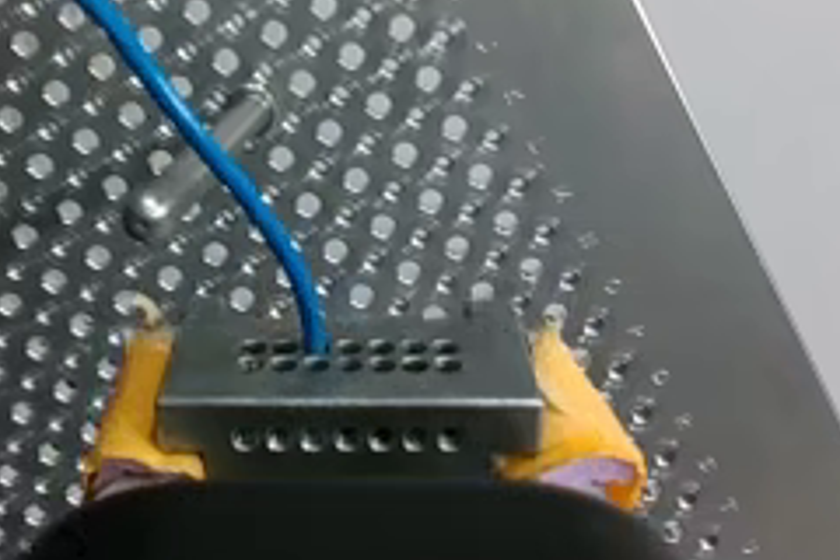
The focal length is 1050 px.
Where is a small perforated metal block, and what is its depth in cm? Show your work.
Position in the image: (414, 404)
Edges: (166, 392), (537, 392)
Apparent size = 537 - 166 = 371 px
Physical size ≈ 3.9 cm
Depth = focal length × physical size / apparent size = 1050 × 3.9 / 371 = 11.0 cm
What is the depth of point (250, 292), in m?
0.395
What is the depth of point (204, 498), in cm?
8.5
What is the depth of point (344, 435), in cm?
11.0
